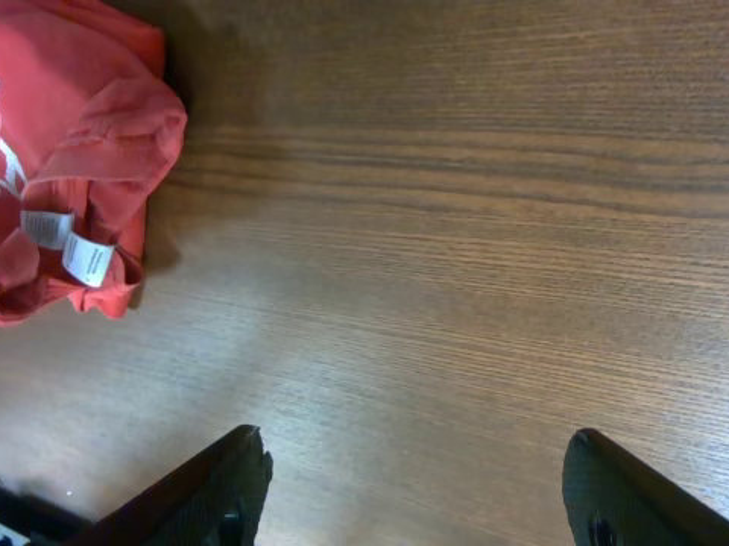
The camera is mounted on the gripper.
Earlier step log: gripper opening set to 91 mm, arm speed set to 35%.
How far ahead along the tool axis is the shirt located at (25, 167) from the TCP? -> ~8.3 inches
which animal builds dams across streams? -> the beaver
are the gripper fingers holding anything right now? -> No, there's nothing between the fingers.
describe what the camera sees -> A crumpled red cloth with white tags lies at the upper left of a brown wood-grain surface, with two dark gripper fingers at the bottom edge.
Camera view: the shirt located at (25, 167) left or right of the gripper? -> Left
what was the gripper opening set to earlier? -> The gripper opening was set to 91 mm.
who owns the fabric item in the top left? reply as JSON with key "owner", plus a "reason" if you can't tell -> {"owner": null, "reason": "a photo can't show who owns it"}
